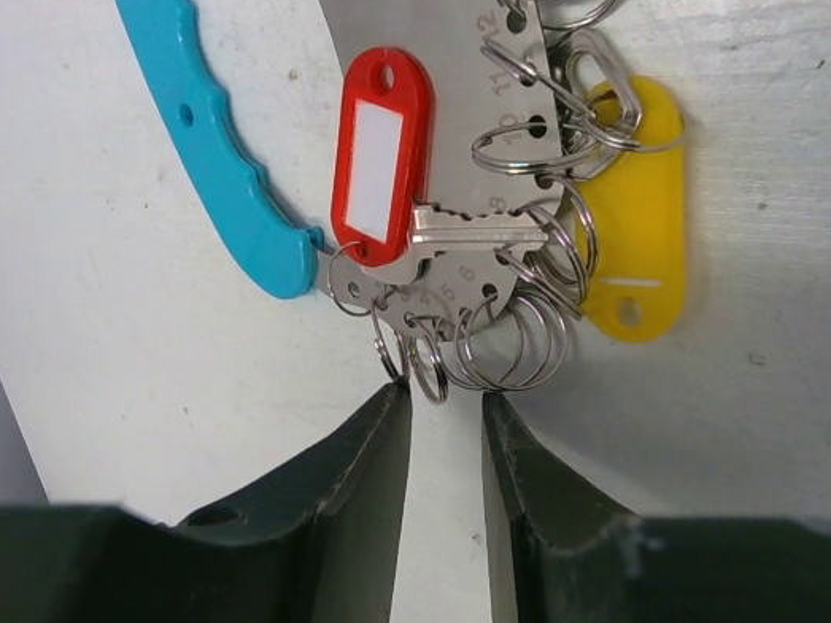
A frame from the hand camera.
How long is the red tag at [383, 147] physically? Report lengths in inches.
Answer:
1.9 in
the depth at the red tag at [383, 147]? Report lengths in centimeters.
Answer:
13.6 cm
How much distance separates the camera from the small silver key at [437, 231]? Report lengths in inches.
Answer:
5.4 in
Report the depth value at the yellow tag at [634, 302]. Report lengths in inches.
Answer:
4.8 in
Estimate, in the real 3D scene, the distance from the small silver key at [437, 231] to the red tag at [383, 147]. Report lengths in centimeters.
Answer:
2.2 cm
